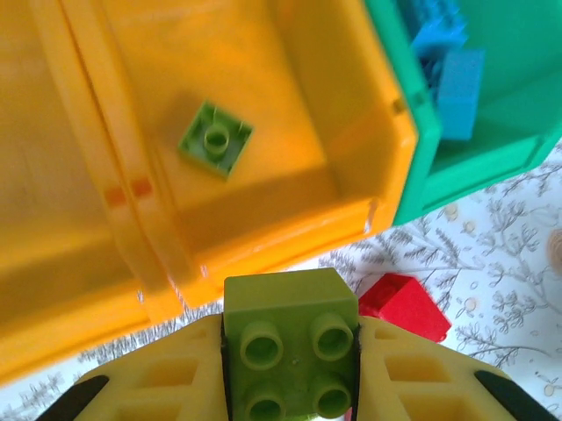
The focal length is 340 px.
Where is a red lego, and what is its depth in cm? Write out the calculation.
Pixel: (406, 306)
Endpoints: (367, 288), (445, 316)
Size in pixels = sqrt((445 - 367)^2 + (316 - 288)^2) = 83 px
Actual size: about 4.8 cm
Depth = focal length * actual size / size in pixels = 340 * 4.8 / 83 = 19.7 cm
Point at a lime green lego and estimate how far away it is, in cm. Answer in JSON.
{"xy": [290, 307], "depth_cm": 8.1}
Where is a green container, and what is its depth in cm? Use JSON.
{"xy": [478, 167], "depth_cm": 19.9}
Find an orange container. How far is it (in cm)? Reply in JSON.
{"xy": [263, 232], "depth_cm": 17.1}
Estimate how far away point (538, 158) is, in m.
0.217
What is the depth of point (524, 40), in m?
0.201
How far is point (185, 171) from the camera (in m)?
0.201
